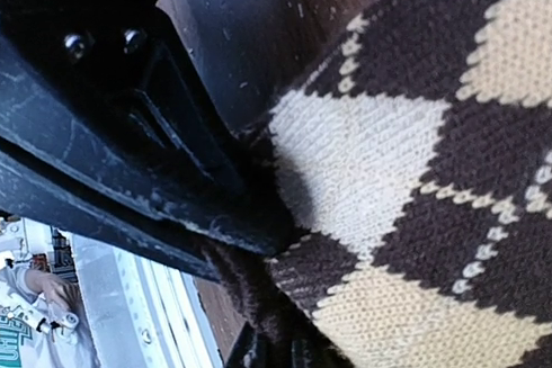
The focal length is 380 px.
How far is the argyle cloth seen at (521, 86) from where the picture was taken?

0.047 meters.

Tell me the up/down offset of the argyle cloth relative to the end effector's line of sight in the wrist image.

Up: 0.074 meters.

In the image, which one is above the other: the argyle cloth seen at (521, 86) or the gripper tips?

The argyle cloth seen at (521, 86).

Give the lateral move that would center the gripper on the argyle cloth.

Right: 0.034 meters.

